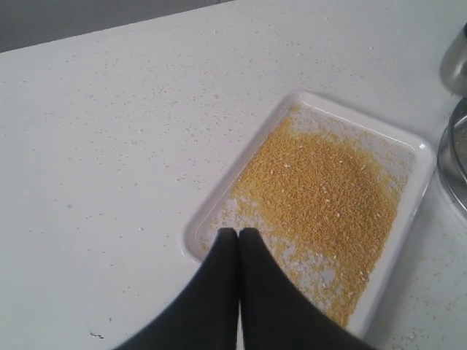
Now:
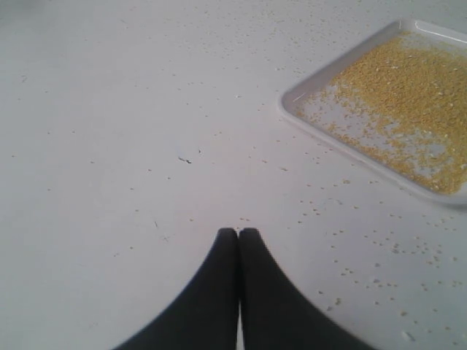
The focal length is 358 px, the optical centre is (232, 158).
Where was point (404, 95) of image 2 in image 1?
[297, 207]
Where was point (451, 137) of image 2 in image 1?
[339, 258]
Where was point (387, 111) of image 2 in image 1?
[283, 231]
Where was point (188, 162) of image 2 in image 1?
[100, 337]
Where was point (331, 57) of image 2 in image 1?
[229, 154]
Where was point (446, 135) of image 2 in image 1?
[335, 257]
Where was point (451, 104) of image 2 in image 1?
[338, 214]
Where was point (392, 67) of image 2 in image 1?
[285, 165]
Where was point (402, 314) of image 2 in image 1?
out of view
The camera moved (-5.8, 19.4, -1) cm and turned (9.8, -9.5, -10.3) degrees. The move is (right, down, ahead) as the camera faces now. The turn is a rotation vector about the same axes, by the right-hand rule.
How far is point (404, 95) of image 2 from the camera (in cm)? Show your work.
Same point in image 1: (297, 207)
Lens distortion: small
Corrected for the turn = (297, 207) rotated by (-9.8, 9.5, 10.3) degrees = (348, 293)
Parallax in y = 293 - 95 = 198 px
Pixels from centre = 293 - 158 = 135 px
Depth = (focal length * move down - pixels from centre * move ahead) / parallax = (358 * 19.4 - 135 * (-1)) / 198 = (6945.2 - (-135)) / 198 = 7080.2 / 198 = 35.8 cm
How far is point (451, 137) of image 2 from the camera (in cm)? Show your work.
Same point in image 1: (339, 258)
Lens distortion: small
Corrected for the turn = (339, 258) rotated by (-9.8, 9.5, 10.3) degrees = (389, 364)
Parallax in y = 364 - 137 = 227 px
Pixels from centre = 364 - 158 = 206 px
Depth = (focal length * move down - pixels from centre * move ahead) / parallax = (358 * 19.4 - 206 * (-1)) / 227 = (6945.2 - (-206)) / 227 = 7151.2 / 227 = 31.5 cm
